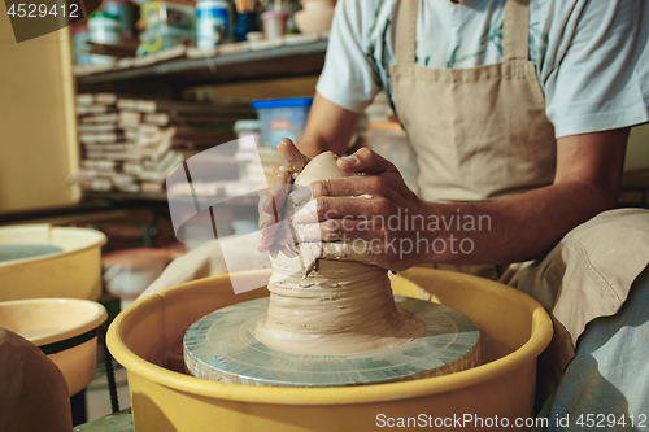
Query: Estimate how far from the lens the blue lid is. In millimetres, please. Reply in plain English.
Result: Looks like 1485 mm.
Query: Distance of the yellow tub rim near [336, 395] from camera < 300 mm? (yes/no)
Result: no
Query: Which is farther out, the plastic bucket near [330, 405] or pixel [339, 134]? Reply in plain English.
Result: Looks like pixel [339, 134].
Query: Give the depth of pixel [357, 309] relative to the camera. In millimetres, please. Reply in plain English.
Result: Maybe 753 mm.
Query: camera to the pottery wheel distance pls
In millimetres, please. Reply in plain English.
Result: The depth is 710 mm.
